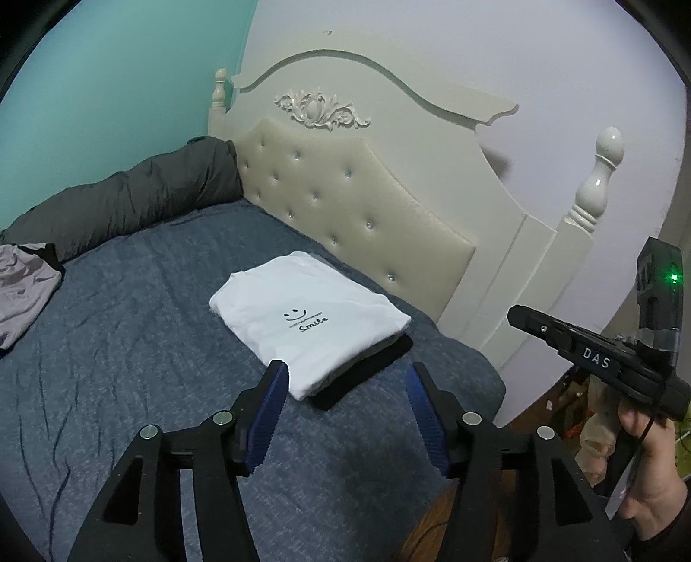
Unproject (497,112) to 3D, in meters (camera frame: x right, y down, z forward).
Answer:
(0.261, -0.319, 0.327)

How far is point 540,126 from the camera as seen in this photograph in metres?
0.358

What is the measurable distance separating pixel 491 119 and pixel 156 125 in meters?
1.250

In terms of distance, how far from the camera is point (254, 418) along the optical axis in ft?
0.264

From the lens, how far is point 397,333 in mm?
441

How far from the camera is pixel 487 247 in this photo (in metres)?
0.473

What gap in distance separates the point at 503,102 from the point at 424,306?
47.9 centimetres

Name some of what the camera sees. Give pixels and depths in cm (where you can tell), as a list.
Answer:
- cream tufted headboard (346, 208): 65.7 cm
- blue bed (130, 368): 38.8 cm
- folded white T-shirt (309, 324): 41.1 cm
- post (598, 182)

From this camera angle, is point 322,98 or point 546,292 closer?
point 546,292

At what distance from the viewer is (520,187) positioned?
0.454m

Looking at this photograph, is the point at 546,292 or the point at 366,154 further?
the point at 366,154

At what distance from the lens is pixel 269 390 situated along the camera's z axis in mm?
96

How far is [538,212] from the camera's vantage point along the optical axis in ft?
1.463

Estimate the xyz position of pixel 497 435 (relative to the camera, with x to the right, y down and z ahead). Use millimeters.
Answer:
(49, 45, 69)

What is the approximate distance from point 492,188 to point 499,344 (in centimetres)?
33.2

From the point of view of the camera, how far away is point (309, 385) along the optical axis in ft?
1.044

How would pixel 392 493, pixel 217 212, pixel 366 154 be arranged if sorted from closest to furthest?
pixel 392 493, pixel 366 154, pixel 217 212

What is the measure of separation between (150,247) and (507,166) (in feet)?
3.276
